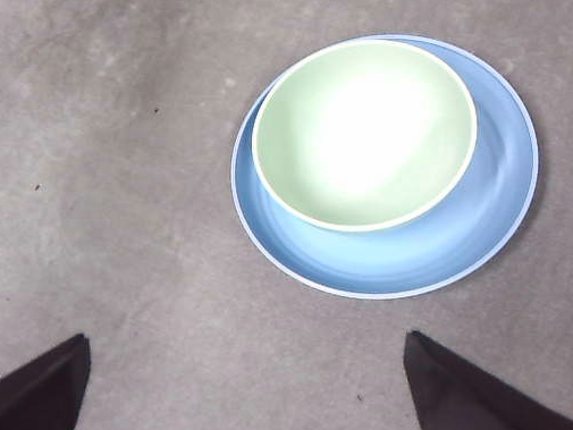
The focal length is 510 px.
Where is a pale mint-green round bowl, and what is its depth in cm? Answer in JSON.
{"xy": [363, 140], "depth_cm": 37.7}
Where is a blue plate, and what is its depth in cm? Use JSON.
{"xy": [411, 259], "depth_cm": 33.5}
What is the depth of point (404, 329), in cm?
32.5
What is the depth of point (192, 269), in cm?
37.7
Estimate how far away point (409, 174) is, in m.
0.355
